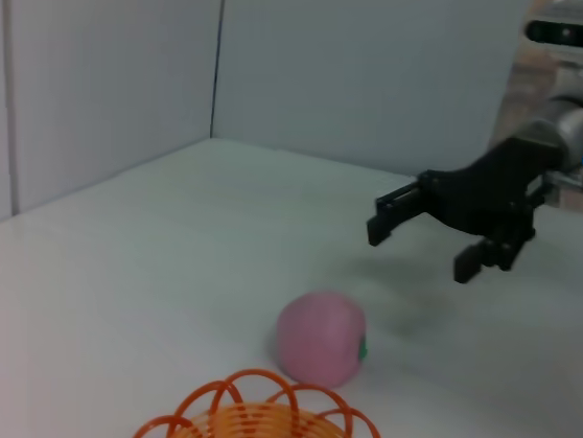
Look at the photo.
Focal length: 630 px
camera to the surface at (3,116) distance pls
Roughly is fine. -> 533 mm
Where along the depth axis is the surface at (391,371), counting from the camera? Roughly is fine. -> 419 mm
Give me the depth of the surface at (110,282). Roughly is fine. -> 488 mm
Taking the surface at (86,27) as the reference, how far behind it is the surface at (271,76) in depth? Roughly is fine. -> 259 mm
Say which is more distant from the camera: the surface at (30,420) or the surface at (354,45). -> The surface at (354,45)
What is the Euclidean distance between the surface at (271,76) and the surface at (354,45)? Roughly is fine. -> 119 mm
